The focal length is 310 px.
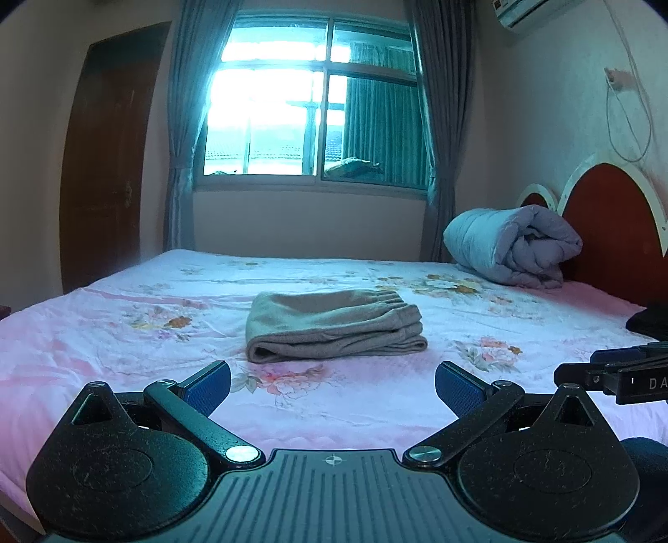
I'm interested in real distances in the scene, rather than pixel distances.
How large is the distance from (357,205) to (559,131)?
1348 millimetres

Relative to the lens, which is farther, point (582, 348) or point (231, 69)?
point (231, 69)

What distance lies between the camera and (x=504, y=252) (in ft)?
3.513

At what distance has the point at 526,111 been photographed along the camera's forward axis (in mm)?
1418

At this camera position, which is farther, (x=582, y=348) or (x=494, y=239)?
(x=494, y=239)

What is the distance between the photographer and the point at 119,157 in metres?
1.678

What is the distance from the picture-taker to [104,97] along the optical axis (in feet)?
5.027

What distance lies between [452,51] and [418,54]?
11.66 inches

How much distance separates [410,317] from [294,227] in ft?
5.020

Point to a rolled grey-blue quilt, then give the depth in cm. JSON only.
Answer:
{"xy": [514, 247], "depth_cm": 107.0}

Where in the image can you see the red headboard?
(614, 234)

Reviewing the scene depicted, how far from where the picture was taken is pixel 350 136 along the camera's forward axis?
6.662 ft

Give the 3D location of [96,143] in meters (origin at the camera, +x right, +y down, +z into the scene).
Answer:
(-1.723, -1.068, 1.614)

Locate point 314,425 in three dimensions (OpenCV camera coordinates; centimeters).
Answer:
(-1.8, 13.7, 29.9)

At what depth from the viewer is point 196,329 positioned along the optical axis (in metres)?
0.552

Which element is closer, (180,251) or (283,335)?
(283,335)

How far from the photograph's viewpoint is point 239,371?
0.398 m

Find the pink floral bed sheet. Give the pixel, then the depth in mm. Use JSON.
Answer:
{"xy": [125, 334], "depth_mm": 478}

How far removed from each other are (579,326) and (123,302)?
3.850 ft

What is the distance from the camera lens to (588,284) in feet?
3.447
